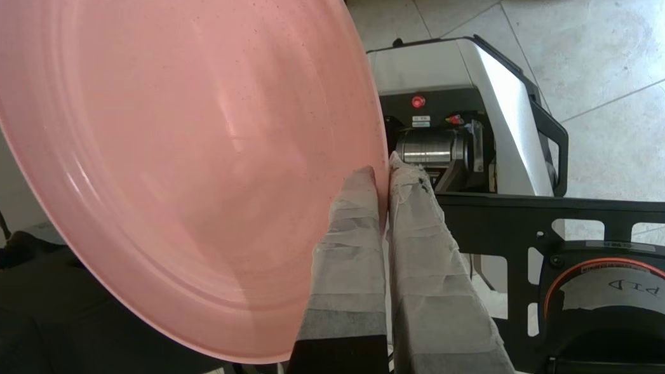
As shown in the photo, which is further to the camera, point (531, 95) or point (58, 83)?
point (531, 95)

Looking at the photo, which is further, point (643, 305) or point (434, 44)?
point (434, 44)

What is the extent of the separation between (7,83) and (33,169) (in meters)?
0.041

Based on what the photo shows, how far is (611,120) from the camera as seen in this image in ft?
3.060

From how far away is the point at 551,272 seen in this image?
0.297m

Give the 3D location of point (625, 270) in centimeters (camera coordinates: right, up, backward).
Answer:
(19.8, -5.6, -26.4)

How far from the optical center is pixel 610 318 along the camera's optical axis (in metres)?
0.229

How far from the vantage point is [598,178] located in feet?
3.229

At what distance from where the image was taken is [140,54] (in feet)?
0.667

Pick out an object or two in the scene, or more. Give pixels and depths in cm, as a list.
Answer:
- tiled floor (639,63): 87.3 cm
- plate (176,152): 22.3 cm

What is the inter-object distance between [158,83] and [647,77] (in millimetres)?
1042

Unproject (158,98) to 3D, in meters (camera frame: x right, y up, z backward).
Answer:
(-0.089, 0.045, -0.214)

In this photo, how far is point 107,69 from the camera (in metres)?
0.207

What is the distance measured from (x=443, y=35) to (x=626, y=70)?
42.7cm

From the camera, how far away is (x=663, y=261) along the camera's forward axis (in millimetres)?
267

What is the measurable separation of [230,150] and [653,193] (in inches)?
42.90

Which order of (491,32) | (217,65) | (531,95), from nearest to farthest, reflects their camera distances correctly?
(217,65)
(531,95)
(491,32)

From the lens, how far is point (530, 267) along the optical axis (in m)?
0.315
